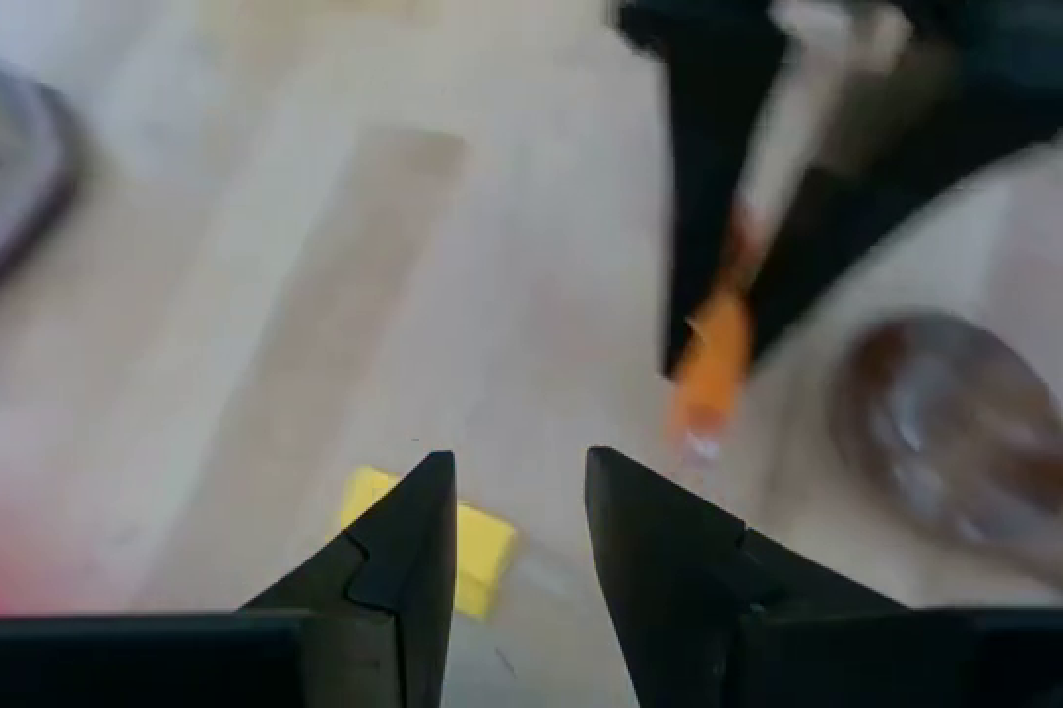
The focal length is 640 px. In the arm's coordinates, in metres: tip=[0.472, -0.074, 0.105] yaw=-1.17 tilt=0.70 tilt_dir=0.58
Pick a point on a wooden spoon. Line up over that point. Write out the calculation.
Wooden spoon: pixel (959, 437)
Where the gripper would land: (537, 527)
Error right in the picture ≈ 0.121 m
Error up in the picture ≈ 0.021 m
Picture right, in the arm's axes = (cos(yaw), sin(yaw)) = (cos(-1.17), sin(-1.17)) = (0.390, -0.921)
Picture up, in the arm's axes = (-sin(yaw), cos(yaw)) = (0.921, 0.390)
Move = error right * picture right + error up * picture up = 0.121 * (0.390, -0.921) + 0.021 * (0.921, 0.390) = (0.067, -0.103) m
Target = tip + move = (0.472, -0.074) + (0.067, -0.103) = (0.539, -0.177) m
Length of the move = sqrt(0.067^2 + (-0.103)^2) = 0.123 m
Lined up already (within 0.02 m)? 0.123 >= 0.02, so no
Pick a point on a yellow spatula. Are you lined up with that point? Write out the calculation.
Yellow spatula: pixel (475, 547)
Where the gripper would land: (537, 527)
Error right in the picture ≈ -0.020 m
Error up in the picture ≈ -0.006 m
Picture right, in the arm's axes = (cos(yaw), sin(yaw)) = (cos(-1.17), sin(-1.17)) = (0.390, -0.921)
Picture up, in the arm's axes = (-sin(yaw), cos(yaw)) = (0.921, 0.390)
Move = error right * picture right + error up * picture up = -0.020 * (0.390, -0.921) + (-0.006) * (0.921, 0.390) = (-0.013, 0.016) m
Target = tip + move = (0.472, -0.074) + (-0.013, 0.016) = (0.459, -0.058) m
Length of the move = sqrt((-0.013)^2 + 0.016^2) = 0.021 m
Lined up (within 0.02 m)? 0.021 >= 0.02, so no
